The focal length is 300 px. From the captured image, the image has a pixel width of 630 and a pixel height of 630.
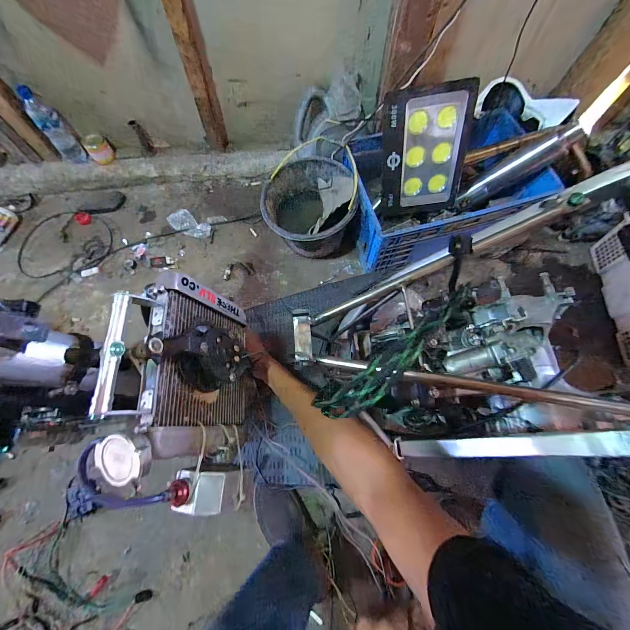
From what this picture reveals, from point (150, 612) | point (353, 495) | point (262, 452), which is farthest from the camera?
point (150, 612)

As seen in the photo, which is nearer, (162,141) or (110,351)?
(110,351)

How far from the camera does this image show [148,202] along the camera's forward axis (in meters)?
1.105

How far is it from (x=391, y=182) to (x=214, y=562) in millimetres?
1129

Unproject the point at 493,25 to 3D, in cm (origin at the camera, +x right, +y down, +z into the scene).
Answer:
(52.1, -84.2, 86.5)

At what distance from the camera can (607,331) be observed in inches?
38.25

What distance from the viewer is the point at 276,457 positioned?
58.2 cm

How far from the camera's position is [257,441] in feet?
1.954

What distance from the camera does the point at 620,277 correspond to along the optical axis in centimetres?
89.4

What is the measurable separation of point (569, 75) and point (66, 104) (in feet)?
5.170

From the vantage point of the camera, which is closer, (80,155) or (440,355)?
(440,355)

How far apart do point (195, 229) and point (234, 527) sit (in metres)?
0.918

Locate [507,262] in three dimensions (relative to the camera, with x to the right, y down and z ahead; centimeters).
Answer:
(66.8, -18.3, 103.3)

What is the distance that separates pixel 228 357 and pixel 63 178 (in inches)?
44.30

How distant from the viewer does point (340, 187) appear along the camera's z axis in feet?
3.016

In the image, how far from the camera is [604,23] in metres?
0.842

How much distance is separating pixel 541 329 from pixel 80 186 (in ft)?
4.710

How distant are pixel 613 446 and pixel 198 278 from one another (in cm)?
94.9

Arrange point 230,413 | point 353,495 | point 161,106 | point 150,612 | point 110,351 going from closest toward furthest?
point 110,351 < point 353,495 < point 230,413 < point 150,612 < point 161,106

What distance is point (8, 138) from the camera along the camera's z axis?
931mm

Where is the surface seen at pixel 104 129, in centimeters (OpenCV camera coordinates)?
(-69.3, -61.2, 97.9)

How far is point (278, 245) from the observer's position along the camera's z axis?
40.76 inches

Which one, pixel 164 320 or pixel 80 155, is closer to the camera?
pixel 164 320
